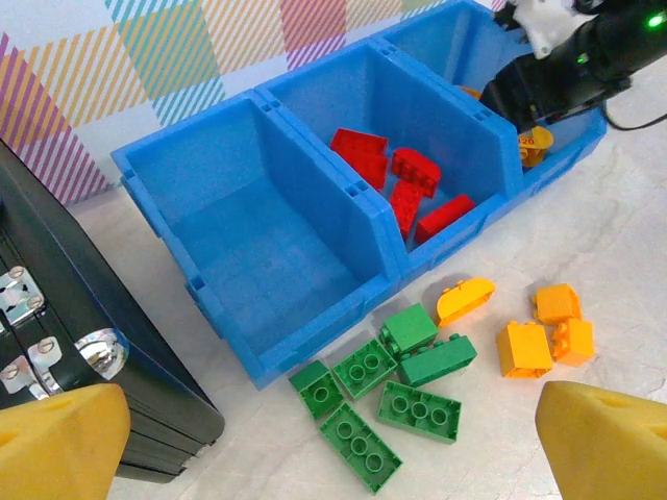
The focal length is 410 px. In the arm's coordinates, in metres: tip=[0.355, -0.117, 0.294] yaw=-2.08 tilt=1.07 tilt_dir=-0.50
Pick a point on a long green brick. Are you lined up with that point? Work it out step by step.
Long green brick: at (427, 365)
Spot straight below the gripper: below the picture
Error right in the picture ≈ 0.078 m
Error up in the picture ≈ 0.095 m
Picture right, in the arm's axes = (cos(yaw), sin(yaw)) = (cos(-2.08), sin(-2.08)) = (-0.487, -0.873)
Picture up, in the arm's axes = (-sin(yaw), cos(yaw)) = (0.873, -0.487)
Move = error right × picture right + error up × picture up = 0.078 × (-0.487, -0.873) + 0.095 × (0.873, -0.487) = (0.045, -0.114) m
Target = tip + move = (0.355, -0.117) + (0.045, -0.114) = (0.400, -0.231) m
Distance to move = √(0.045² + (-0.114)²) = 0.123 m
Lined up (within 0.02 m)? 0.123 ≥ 0.02, so no
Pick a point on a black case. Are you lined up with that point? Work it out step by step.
Black case: at (75, 328)
Spot straight below the gripper: below the picture
Error right in the picture ≈ -0.108 m
Error up in the picture ≈ 0.047 m
Picture right, in the arm's axes = (cos(yaw), sin(yaw)) = (cos(-2.08), sin(-2.08)) = (-0.487, -0.873)
Picture up, in the arm's axes = (-sin(yaw), cos(yaw)) = (0.873, -0.487)
Move = error right × picture right + error up × picture up = -0.108 × (-0.487, -0.873) + 0.047 × (0.873, -0.487) = (0.094, 0.071) m
Target = tip + move = (0.355, -0.117) + (0.094, 0.071) = (0.449, -0.046) m
Distance to move = √(0.094² + 0.071²) = 0.118 m
Lined up (within 0.02 m)? 0.118 ≥ 0.02, so no
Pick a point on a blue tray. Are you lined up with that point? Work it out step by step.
Blue tray: at (288, 249)
Spot straight below the gripper: below the picture
Error right in the picture ≈ -0.049 m
Error up in the picture ≈ 0.233 m
Picture right, in the arm's axes = (cos(yaw), sin(yaw)) = (cos(-2.08), sin(-2.08)) = (-0.487, -0.873)
Picture up, in the arm's axes = (-sin(yaw), cos(yaw)) = (0.873, -0.487)
Move = error right × picture right + error up × picture up = -0.049 × (-0.487, -0.873) + 0.233 × (0.873, -0.487) = (0.227, -0.071) m
Target = tip + move = (0.355, -0.117) + (0.227, -0.071) = (0.582, -0.188) m
Distance to move = √(0.227² + (-0.071)²) = 0.238 m
Lined up (within 0.02 m)? 0.238 ≥ 0.02, so no
